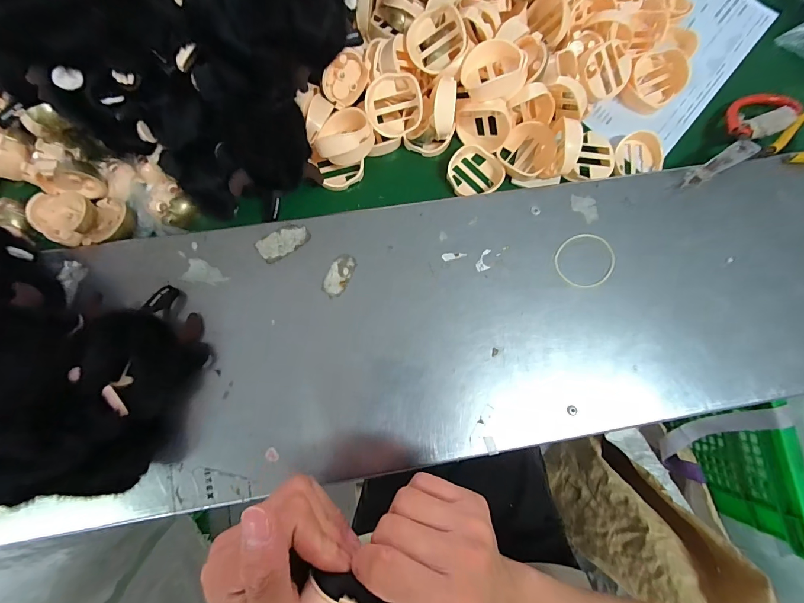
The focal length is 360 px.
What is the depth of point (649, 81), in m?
0.38
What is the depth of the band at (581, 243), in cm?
34.2
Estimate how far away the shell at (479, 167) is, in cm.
37.7
